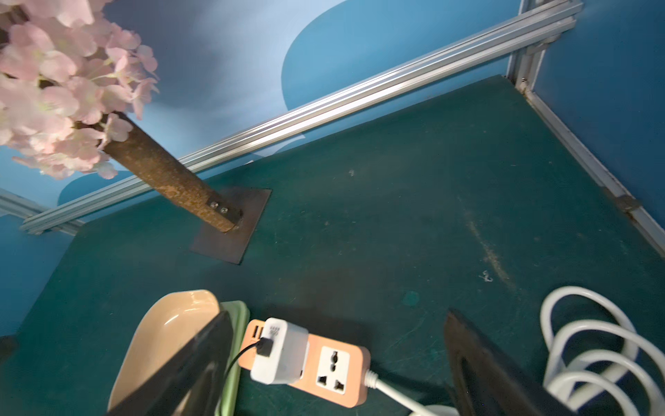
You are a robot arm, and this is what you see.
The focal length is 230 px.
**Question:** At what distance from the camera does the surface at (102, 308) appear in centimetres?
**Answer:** I'd estimate 48.1 centimeters.

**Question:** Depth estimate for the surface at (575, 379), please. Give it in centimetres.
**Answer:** I'd say 19.2 centimeters.

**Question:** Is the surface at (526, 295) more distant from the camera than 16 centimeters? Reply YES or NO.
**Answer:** YES

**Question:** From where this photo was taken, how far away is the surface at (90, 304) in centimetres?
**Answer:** About 50.2 centimeters.

